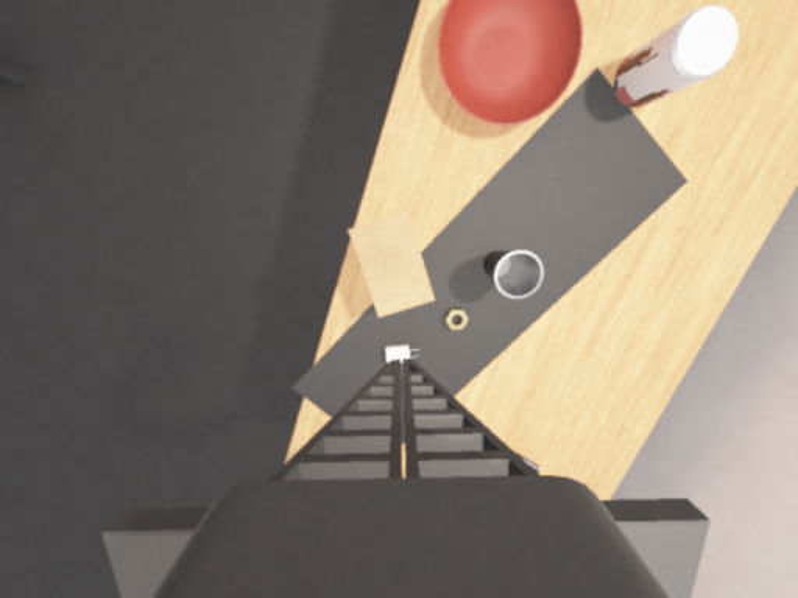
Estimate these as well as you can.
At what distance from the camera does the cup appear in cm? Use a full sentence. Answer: The camera's distance to the cup comes out to 52 cm.
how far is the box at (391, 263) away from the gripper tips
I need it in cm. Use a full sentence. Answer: From the end effector fingertips to the box it is 29 cm.
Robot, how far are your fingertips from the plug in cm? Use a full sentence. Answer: The distance separating the plug from the fingertips is 40 cm.
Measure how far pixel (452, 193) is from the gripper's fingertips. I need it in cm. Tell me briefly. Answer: Measured from the fingertips, pixel (452, 193) is 41 cm away.
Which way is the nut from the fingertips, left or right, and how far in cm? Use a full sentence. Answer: Measured sideways from the fingers, the position of the nut is 9 cm to the right.
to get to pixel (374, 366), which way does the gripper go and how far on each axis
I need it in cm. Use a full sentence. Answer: In the end effector's own frame, reaching pixel (374, 366) takes a move of 4 cm to the left, 19 cm down and 39 cm forward.
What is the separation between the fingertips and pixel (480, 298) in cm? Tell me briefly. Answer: Pixel (480, 298) sits 42 cm from the gripper's fingertips.
